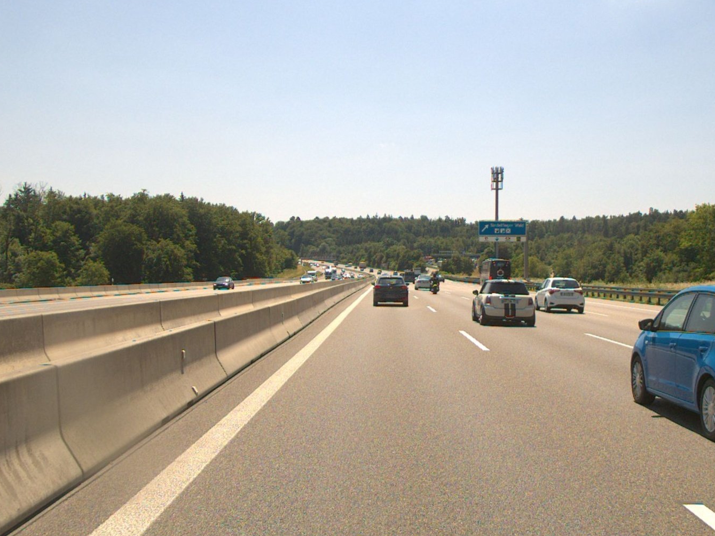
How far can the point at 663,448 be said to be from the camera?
25.3 feet

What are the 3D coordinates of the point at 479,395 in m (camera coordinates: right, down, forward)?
(1.57, 1.57, 11.03)

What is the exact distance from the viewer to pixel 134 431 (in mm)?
7752

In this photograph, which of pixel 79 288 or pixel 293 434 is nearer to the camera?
pixel 293 434

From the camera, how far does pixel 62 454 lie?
6.21m

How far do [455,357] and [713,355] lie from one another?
8166mm

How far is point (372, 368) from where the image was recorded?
46.9 ft

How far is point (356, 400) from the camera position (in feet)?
34.6

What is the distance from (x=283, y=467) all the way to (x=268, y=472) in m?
0.23

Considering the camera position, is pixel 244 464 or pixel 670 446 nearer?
pixel 244 464

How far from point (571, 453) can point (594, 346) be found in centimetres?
1204

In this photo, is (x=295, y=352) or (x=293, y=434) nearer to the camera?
(x=293, y=434)

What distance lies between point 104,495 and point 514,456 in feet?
11.0

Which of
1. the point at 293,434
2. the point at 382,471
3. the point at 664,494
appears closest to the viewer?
the point at 664,494

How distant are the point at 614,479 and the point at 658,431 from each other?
2367 mm

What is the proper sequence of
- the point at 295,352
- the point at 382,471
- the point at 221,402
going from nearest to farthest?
1. the point at 382,471
2. the point at 221,402
3. the point at 295,352

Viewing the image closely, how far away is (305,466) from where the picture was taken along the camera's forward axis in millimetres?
7018

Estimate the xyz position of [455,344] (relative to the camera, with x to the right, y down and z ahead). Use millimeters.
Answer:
(2201, 1631, 19278)

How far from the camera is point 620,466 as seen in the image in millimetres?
6943

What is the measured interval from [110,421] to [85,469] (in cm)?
98

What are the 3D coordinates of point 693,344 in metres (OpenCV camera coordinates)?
(3.46, 0.75, 8.72)

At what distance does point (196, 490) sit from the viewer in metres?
6.20

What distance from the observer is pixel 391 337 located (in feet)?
70.5
